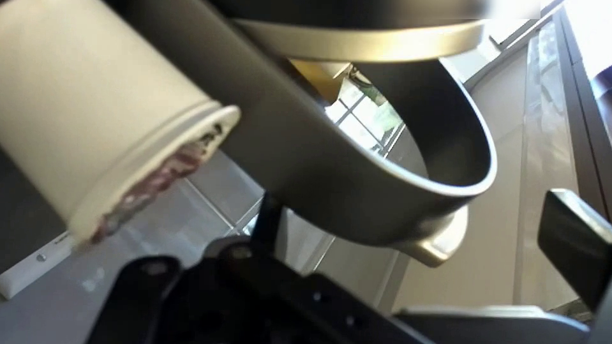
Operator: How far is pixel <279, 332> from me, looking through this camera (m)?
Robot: Somewhere near 0.096 m.
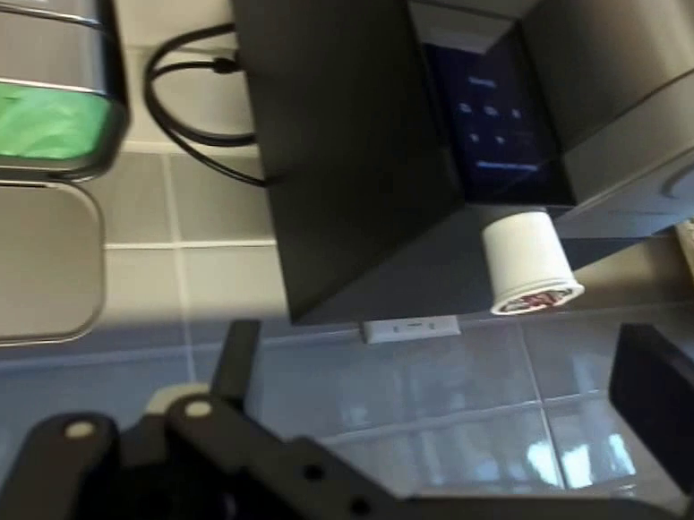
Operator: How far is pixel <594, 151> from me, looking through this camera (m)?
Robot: Somewhere near 0.359 m.
